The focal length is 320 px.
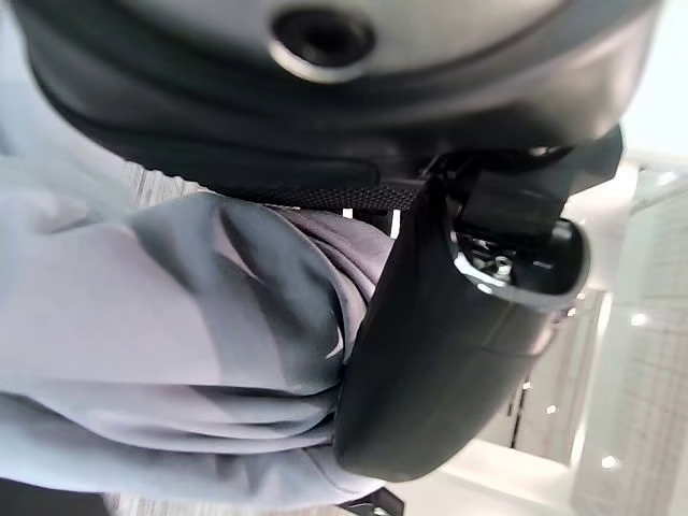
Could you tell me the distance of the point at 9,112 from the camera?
13.1 cm

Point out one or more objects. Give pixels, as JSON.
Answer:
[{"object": "grey cloth", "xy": [173, 312]}]

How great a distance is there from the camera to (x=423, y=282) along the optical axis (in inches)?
2.56

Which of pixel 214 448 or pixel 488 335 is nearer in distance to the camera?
pixel 488 335

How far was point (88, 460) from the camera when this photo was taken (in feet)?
0.279

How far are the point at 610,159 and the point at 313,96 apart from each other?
0.182ft

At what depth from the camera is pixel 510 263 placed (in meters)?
0.063

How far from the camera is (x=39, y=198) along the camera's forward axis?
3.93 inches

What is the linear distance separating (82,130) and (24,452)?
0.084 meters

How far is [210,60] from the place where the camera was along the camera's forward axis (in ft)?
0.162

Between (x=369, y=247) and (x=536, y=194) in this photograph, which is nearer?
(x=536, y=194)

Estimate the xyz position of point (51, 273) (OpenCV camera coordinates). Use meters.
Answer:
(-0.083, 0.001, 0.088)

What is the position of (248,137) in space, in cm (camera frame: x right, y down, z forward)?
(-2.1, -2.5, 6.2)

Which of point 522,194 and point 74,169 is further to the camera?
point 74,169

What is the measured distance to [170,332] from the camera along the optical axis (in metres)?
0.088

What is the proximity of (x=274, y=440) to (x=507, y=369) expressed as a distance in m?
0.068

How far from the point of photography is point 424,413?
78mm

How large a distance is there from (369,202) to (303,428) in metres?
0.068
